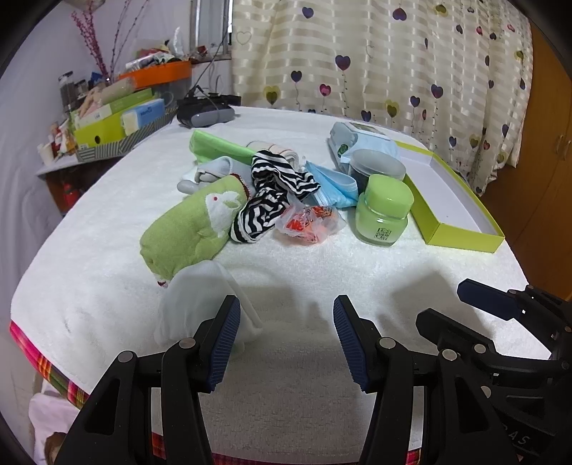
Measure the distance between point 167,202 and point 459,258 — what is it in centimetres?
37.2

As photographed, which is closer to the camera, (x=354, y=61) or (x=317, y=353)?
(x=317, y=353)

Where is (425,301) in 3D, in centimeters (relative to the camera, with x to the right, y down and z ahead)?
(12.9, 5.4, 16.9)

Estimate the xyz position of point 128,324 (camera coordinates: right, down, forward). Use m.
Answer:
(-0.127, 0.066, 0.136)

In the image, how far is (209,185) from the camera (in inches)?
7.16

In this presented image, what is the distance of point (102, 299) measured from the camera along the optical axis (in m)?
0.146

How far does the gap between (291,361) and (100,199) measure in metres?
0.345

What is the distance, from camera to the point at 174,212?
0.498 ft

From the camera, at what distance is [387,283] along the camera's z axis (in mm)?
184

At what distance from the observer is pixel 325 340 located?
0.146m

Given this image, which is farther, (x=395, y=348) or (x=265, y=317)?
(x=265, y=317)

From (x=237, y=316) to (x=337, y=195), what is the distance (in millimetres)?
166

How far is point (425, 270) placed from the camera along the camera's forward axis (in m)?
0.196

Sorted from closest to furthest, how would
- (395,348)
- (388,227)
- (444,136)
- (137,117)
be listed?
(395,348) < (388,227) < (137,117) < (444,136)

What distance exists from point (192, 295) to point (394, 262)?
0.184 meters

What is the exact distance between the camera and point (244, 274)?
18.2 centimetres

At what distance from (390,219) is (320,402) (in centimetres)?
16.5

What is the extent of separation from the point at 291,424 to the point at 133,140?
0.621 metres

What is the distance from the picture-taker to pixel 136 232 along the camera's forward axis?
0.677 ft

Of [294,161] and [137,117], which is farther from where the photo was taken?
[137,117]

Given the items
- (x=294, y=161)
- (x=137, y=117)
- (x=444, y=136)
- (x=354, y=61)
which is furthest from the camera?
(x=444, y=136)

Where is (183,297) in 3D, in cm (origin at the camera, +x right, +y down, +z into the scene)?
(-6.4, 3.4, 12.4)

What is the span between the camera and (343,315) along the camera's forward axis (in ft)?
0.331
